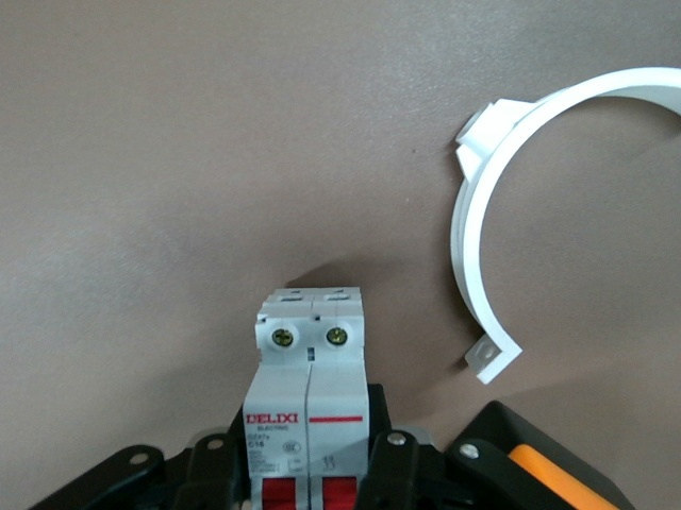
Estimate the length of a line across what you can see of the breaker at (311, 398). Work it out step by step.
Real size ≈ 3.6 cm
Opposite edges: (245, 398), (368, 398)
Size in the image = 368 − 245 = 123 px
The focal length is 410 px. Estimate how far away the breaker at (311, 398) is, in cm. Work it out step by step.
Depth = focal length × real size ÷ size in the image = 410 × 3.6 ÷ 123 = 12.0 cm
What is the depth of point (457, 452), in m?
0.11
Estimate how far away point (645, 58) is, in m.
0.15
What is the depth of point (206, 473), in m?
0.10
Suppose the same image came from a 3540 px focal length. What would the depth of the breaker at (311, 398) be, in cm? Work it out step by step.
Depth = focal length × real size ÷ size in the image = 3540 × 3.6 ÷ 123 = 103.6 cm
